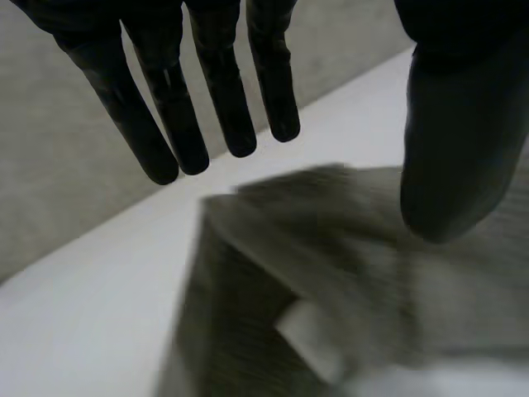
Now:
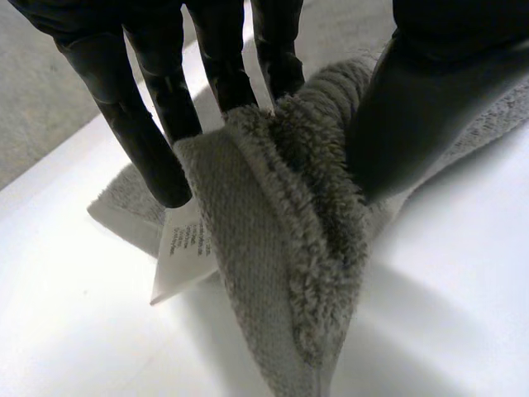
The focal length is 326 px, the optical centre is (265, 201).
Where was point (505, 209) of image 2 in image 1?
out of view
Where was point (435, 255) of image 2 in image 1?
out of view
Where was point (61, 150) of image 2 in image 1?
[128, 214]
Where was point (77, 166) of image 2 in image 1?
[132, 238]
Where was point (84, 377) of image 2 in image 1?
out of view
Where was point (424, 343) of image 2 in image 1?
out of view
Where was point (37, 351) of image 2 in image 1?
out of view
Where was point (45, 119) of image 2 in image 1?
[122, 184]
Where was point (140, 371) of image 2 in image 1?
out of view
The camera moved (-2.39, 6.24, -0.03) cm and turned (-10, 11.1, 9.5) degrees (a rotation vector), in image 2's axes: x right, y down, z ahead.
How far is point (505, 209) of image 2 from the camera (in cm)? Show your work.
Match in image 1: out of view, so can't triangulate
Depth by eye ≈ 17.7 cm
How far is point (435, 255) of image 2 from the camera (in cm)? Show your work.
Match in image 1: out of view, so can't triangulate
Depth by eye ≈ 17.2 cm
